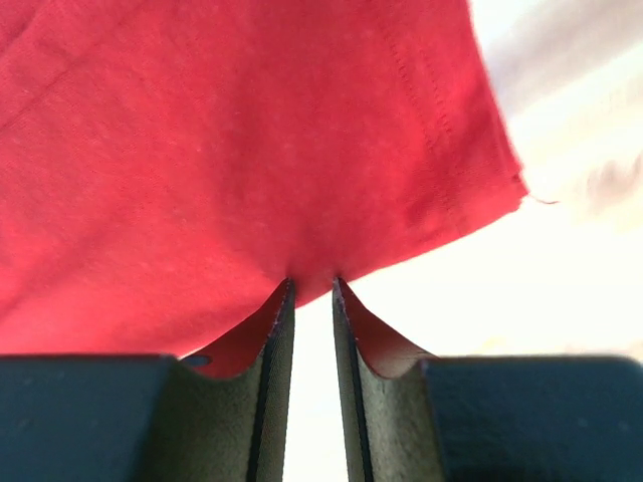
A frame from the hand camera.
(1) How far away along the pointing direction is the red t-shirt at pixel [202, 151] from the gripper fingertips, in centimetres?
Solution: 2.2 centimetres
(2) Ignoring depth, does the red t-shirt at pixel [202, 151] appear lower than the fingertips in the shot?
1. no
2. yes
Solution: 1. no
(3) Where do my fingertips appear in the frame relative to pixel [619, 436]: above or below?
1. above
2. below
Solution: 1. above
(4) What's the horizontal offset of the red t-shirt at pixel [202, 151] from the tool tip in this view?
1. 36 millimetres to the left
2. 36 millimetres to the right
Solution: 1. 36 millimetres to the left
